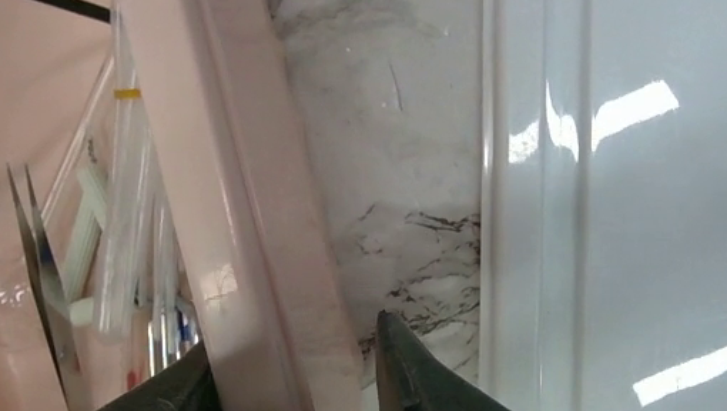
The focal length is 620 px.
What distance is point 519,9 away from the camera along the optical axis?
8.87 inches

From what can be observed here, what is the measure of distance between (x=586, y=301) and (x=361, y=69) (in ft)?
0.390

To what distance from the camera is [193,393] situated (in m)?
0.091

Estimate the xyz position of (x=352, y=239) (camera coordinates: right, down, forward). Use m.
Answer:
(-0.004, 0.013, 0.242)

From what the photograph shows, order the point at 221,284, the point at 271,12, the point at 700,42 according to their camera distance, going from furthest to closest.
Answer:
the point at 271,12
the point at 700,42
the point at 221,284

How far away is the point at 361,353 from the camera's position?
0.242 meters

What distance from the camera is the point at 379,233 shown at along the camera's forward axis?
0.784 feet

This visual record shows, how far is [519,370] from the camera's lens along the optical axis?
0.740ft

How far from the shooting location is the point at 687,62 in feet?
0.696

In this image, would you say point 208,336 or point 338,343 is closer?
point 208,336

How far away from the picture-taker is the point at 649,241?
21.6cm

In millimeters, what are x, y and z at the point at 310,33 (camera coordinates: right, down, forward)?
(-21, -67, 245)

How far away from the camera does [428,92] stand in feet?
0.768

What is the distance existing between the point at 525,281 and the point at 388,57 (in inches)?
3.83

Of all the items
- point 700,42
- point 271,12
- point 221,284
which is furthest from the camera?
point 271,12

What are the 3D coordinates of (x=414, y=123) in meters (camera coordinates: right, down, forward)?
(0.019, -0.030, 0.236)

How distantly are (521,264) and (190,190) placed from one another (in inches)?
5.98

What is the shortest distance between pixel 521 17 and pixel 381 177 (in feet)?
0.247

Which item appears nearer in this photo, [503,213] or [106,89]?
[503,213]

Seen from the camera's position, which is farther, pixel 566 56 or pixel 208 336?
pixel 566 56

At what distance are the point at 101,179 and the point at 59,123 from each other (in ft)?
0.108

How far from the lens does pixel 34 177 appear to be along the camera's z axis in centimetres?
26.8

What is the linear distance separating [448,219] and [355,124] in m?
0.051
